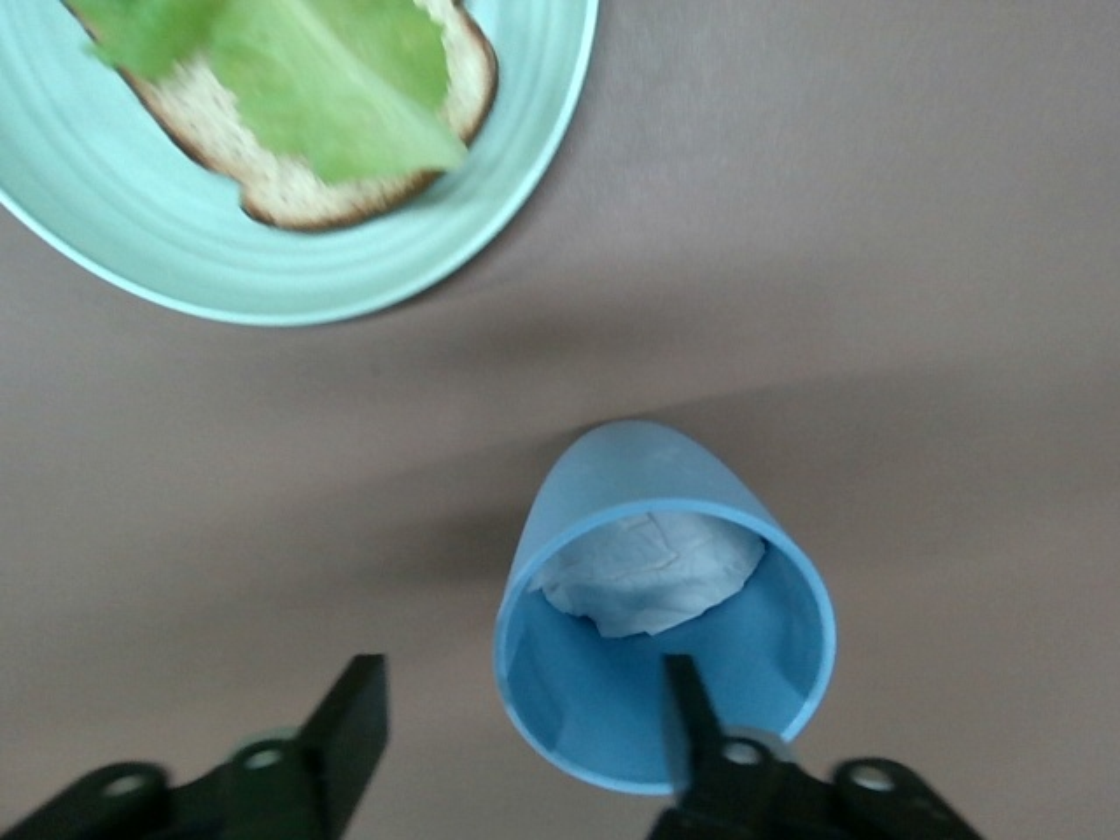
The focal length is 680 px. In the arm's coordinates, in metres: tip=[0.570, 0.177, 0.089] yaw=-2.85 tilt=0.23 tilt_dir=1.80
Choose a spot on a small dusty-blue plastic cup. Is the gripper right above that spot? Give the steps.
Small dusty-blue plastic cup: pixel (581, 692)
Spot straight below the gripper: (522, 684)
Offset right in the picture ~ 0.015 m
Offset up in the picture ~ -0.021 m
Picture right, in the arm's axes = (cos(yaw), sin(yaw)) = (cos(-2.85), sin(-2.85)) = (-0.958, -0.287)
Picture up, in the arm's axes = (-sin(yaw), cos(yaw)) = (0.287, -0.958)
Move = offset right * picture right + offset up * picture up = 0.015 * (-0.958, -0.287) + (-0.021) * (0.287, -0.958) = (-0.020, 0.016) m
Goal = tip + move = (0.570, 0.177) + (-0.020, 0.016) = (0.550, 0.193) m
Distance to move = sqrt((-0.020)**2 + 0.016**2) = 0.026 m
Lined up (within 0.02 m)? 0.026 >= 0.02, so no
